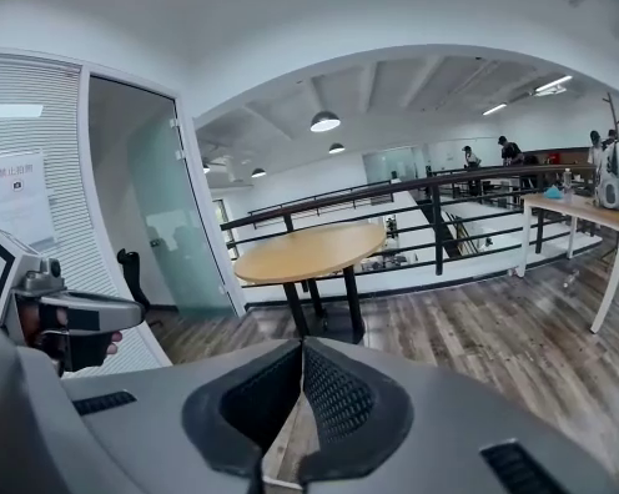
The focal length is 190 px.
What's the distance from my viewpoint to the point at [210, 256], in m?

1.770 m

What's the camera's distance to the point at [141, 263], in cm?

202.7 cm

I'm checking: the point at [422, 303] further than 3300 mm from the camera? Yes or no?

No

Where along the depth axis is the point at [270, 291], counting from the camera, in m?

2.107 m

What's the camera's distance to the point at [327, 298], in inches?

71.7 in

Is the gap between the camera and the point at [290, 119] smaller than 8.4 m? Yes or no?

Yes

